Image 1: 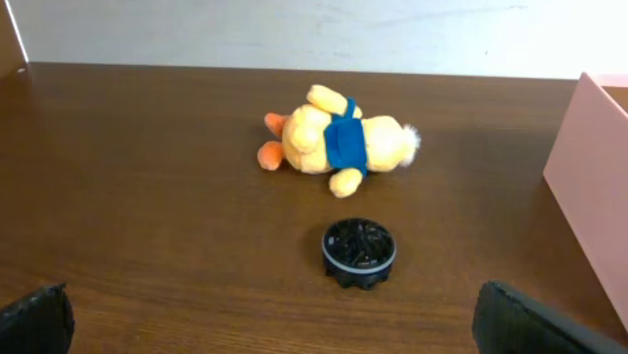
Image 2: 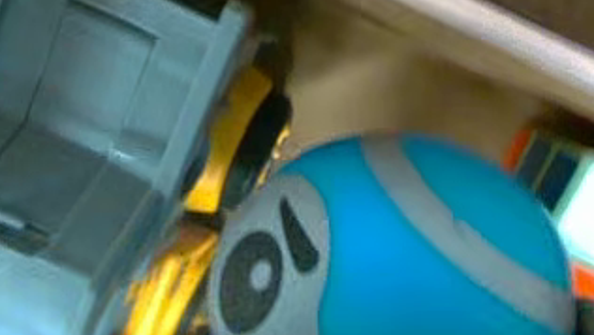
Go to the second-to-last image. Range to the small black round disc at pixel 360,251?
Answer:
12.1 inches, roughly.
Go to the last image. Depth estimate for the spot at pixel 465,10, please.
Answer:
Depth: 2.9 inches.
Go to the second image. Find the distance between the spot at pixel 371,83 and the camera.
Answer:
Looks like 6.7 inches.
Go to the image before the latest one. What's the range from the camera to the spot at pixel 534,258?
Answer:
It's 13.2 inches away.
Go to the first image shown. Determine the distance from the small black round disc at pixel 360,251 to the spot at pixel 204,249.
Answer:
My estimate is 4.8 inches.
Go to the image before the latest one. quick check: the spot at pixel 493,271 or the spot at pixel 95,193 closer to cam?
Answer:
Should be the spot at pixel 493,271.
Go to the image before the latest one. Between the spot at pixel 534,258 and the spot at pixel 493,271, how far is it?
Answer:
Somewhere around 1.5 inches.
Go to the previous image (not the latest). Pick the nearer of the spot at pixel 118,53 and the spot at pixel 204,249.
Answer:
The spot at pixel 204,249, by the look of it.
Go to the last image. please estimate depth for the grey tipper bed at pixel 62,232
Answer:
That's 4.4 inches.
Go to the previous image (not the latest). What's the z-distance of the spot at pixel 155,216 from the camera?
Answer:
Roughly 14.2 inches.
